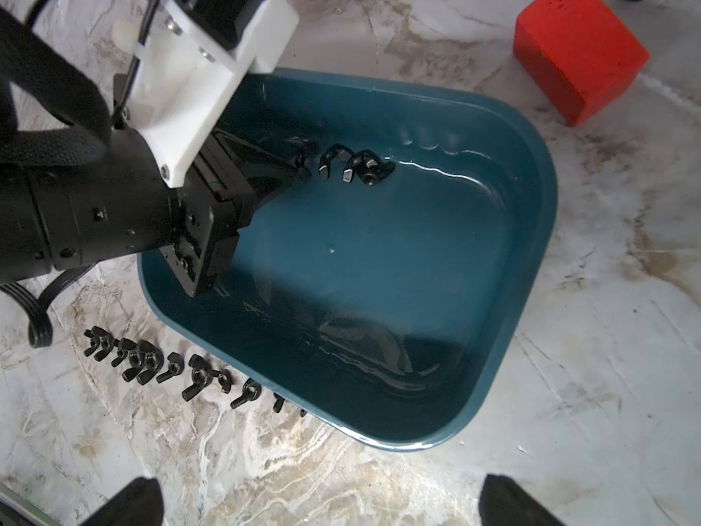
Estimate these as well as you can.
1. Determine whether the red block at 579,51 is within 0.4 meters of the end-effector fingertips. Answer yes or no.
Yes.
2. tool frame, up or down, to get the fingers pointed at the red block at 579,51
Up.
